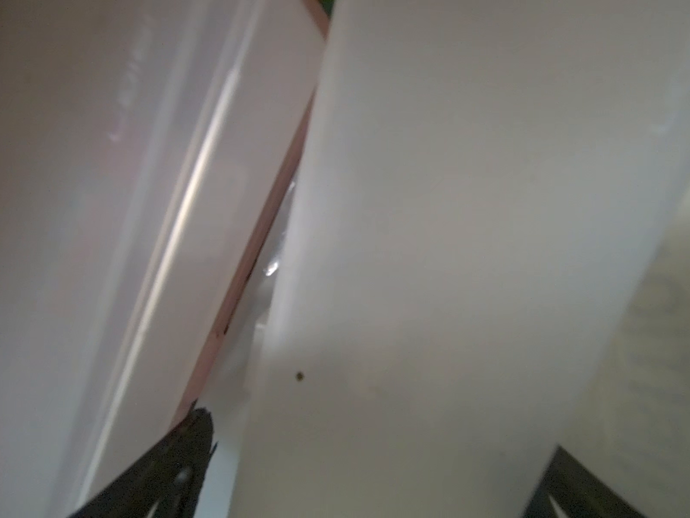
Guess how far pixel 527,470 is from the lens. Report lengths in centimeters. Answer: 7.0 cm.
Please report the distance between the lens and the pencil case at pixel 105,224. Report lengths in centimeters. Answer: 7.4 cm.
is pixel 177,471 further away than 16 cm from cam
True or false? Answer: False.
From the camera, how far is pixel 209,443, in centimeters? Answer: 9.3 cm.
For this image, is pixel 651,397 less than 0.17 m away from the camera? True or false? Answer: True.
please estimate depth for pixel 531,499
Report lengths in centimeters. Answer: 7.0 cm.
